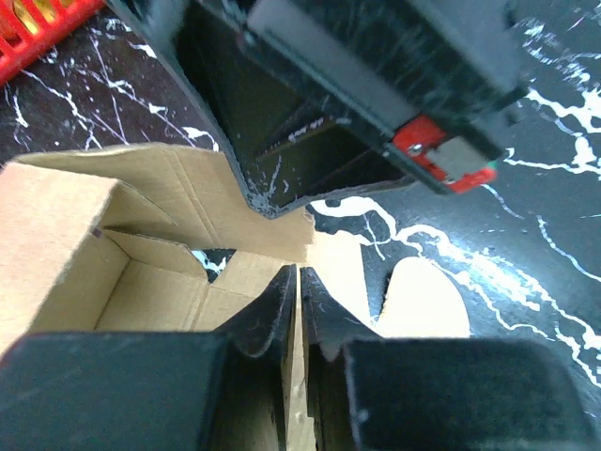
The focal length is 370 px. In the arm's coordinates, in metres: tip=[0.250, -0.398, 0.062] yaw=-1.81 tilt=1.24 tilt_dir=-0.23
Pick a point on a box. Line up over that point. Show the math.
Box: pixel (114, 232)
Going straight down, the gripper lands at: (300, 298)
Offset right in the picture: about -0.086 m
Offset up in the picture: about 0.023 m
Picture right, in the arm's axes = (cos(yaw), sin(yaw)) = (cos(-1.81), sin(-1.81)) = (-0.237, -0.972)
Picture up, in the arm's axes = (-sin(yaw), cos(yaw)) = (0.972, -0.237)
Move = offset right * picture right + offset up * picture up = -0.086 * (-0.237, -0.972) + 0.023 * (0.972, -0.237) = (0.043, 0.078) m
Target = tip + move = (0.250, -0.398) + (0.043, 0.078) = (0.293, -0.320) m
Distance to move = sqrt(0.043^2 + 0.078^2) = 0.089 m
Lined up before the move (within 0.02 m)? 0.089 >= 0.02, so no
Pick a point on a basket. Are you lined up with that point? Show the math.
Basket: pixel (32, 23)
Going straight down, the gripper lands at: (300, 298)
Offset right in the picture: about -0.177 m
Offset up in the picture: about 0.175 m
Picture right, in the arm's axes = (cos(yaw), sin(yaw)) = (cos(-1.81), sin(-1.81)) = (-0.237, -0.972)
Picture up, in the arm's axes = (-sin(yaw), cos(yaw)) = (0.972, -0.237)
Move = offset right * picture right + offset up * picture up = -0.177 * (-0.237, -0.972) + 0.175 * (0.972, -0.237) = (0.212, 0.131) m
Target = tip + move = (0.250, -0.398) + (0.212, 0.131) = (0.462, -0.267) m
Distance to move = sqrt(0.212^2 + 0.131^2) = 0.249 m
Lined up (within 0.02 m)? 0.249 >= 0.02, so no
